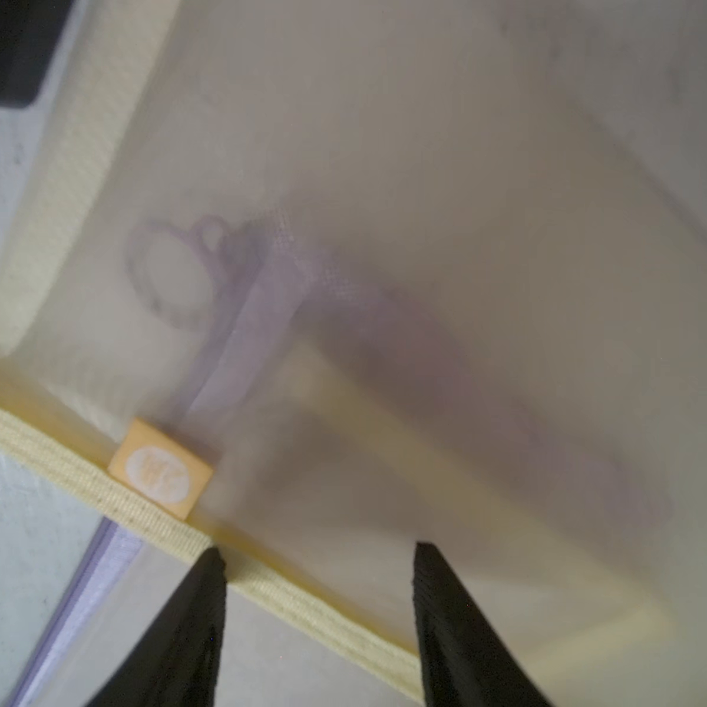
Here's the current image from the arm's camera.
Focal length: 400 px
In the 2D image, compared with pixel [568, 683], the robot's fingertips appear higher.
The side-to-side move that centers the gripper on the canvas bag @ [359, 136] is 0.8cm to the right.
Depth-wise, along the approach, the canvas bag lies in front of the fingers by 2.4cm.
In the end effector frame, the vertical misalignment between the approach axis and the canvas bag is 8.8cm up.
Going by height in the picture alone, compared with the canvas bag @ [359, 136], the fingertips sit lower.
